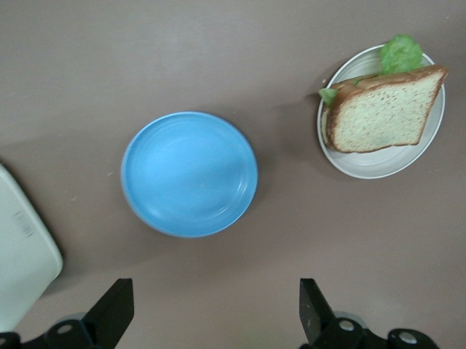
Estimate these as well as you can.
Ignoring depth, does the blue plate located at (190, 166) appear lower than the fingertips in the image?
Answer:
No.
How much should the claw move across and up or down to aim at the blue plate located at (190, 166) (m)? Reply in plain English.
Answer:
Adjust 0.060 meters left and 0.054 meters up.
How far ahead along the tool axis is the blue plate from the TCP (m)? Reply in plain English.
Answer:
The blue plate: 0.279 meters.
